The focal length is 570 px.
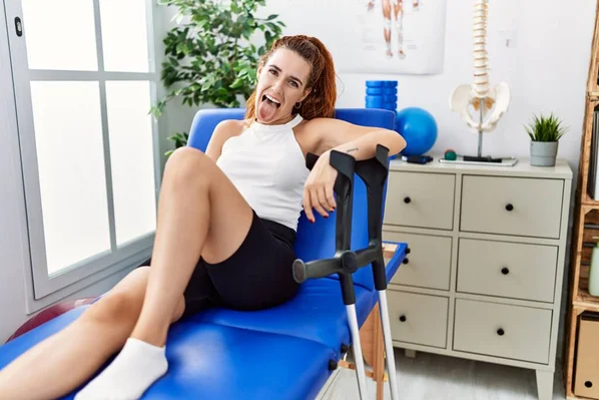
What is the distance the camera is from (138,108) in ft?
7.88

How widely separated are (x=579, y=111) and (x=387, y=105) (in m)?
0.77

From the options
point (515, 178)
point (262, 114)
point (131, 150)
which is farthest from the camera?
point (131, 150)

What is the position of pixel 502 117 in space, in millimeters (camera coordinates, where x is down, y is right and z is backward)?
(-330, 814, -2268)

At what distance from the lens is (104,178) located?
221cm

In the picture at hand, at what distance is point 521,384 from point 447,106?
113 centimetres

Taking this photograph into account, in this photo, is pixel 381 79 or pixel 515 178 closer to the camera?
pixel 515 178

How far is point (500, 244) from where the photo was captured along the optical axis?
2.00 m

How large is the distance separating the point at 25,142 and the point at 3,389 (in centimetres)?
98

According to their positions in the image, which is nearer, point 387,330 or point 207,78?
point 387,330

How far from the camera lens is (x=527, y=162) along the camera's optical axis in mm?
2123

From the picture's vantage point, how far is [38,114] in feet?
6.19

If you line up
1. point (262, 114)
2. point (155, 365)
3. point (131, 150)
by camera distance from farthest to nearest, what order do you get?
point (131, 150), point (262, 114), point (155, 365)

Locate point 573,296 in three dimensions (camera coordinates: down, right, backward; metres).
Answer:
(0.33, 0.95, -1.96)

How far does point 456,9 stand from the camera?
2.25 metres

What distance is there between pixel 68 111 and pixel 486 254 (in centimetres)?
157

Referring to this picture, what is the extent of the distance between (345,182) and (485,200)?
104 centimetres

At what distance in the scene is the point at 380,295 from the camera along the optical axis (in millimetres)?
1335

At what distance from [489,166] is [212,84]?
1.08 m

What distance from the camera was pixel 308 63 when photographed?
1.51 meters

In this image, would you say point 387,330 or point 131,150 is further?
point 131,150

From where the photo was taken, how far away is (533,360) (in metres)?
2.02

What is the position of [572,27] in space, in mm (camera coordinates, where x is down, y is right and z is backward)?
(-652, 1033, -2139)
